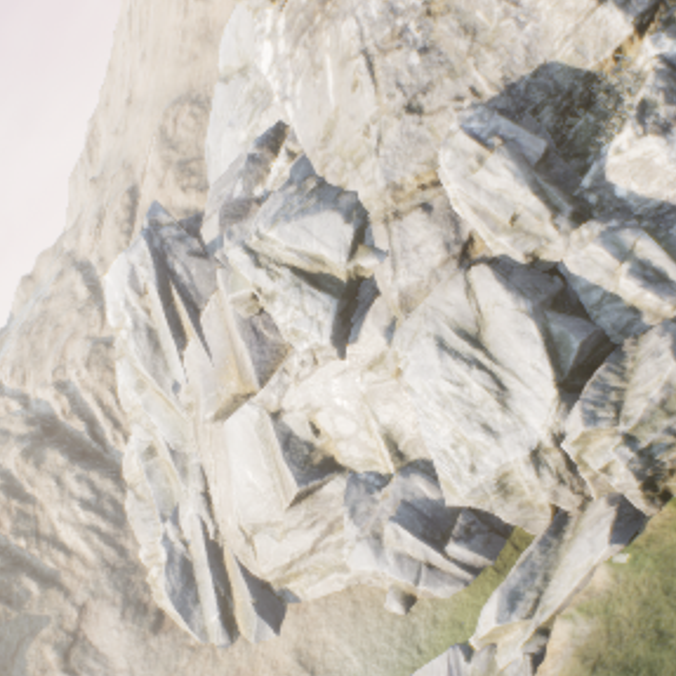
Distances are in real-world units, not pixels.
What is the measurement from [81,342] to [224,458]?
2060cm

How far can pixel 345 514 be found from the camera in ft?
76.1

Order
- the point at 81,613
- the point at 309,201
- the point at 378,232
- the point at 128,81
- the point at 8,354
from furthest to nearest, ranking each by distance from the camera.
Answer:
1. the point at 128,81
2. the point at 8,354
3. the point at 81,613
4. the point at 309,201
5. the point at 378,232

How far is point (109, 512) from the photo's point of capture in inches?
1348

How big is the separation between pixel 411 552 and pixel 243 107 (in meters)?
20.9

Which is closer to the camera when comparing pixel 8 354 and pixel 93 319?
pixel 93 319

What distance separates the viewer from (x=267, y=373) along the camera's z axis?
26.2m

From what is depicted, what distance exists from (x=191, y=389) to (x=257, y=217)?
24.1 ft

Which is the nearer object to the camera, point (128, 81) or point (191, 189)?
point (191, 189)

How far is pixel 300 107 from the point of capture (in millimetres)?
26110

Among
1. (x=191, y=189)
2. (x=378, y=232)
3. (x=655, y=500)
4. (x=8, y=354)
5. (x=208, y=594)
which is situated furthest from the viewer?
(x=8, y=354)

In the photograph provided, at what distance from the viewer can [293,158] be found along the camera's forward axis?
26.7 meters

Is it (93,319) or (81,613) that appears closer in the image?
(81,613)

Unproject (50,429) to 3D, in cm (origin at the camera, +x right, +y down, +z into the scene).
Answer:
(-1693, 546, 4244)

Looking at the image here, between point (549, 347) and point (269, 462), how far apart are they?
1106 centimetres

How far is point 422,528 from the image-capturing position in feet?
69.8

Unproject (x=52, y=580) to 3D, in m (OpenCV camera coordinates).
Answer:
(-13.83, 11.74, 33.91)

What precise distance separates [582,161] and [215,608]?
1888 centimetres

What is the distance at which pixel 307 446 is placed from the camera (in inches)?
978

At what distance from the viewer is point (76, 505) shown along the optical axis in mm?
35337

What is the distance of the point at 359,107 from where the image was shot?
931 inches

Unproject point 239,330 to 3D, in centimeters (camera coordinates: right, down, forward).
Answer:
(-365, -11, 2720)

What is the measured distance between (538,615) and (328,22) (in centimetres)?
1827
